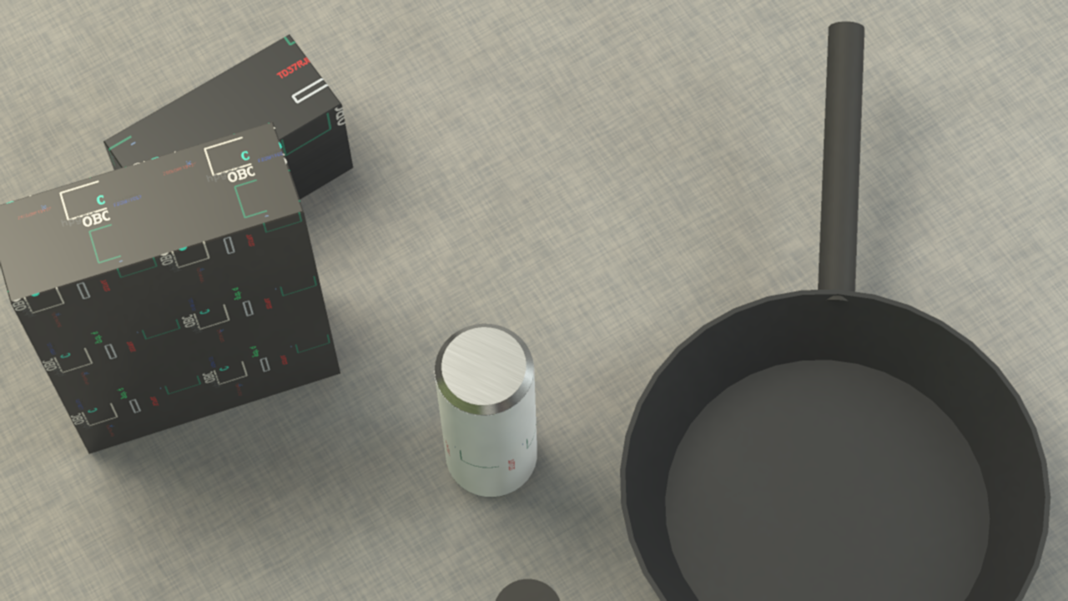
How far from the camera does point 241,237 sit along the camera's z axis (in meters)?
1.185

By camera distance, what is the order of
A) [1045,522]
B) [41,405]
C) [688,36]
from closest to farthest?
[1045,522], [41,405], [688,36]

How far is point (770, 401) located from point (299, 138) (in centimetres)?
31.7

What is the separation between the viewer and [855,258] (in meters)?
1.355

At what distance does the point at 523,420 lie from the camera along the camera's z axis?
125.4 cm

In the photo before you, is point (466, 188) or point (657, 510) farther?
point (466, 188)

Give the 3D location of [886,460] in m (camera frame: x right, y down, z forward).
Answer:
(0.204, 0.093, 1.342)

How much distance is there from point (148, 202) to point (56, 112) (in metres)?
0.293

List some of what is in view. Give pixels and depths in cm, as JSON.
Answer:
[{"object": "can", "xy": [487, 409], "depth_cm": 122.1}]

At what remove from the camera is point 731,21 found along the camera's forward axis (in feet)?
4.834

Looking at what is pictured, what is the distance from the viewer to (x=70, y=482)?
1.348 m

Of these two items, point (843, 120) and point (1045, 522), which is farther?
point (843, 120)

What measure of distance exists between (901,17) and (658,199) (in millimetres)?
203

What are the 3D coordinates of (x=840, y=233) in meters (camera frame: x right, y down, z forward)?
(0.179, -0.039, 1.352)

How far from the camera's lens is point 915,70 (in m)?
1.456

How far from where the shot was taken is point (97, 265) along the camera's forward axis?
46.13 inches

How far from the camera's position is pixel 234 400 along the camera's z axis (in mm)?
1356

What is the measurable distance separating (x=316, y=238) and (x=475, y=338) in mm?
212
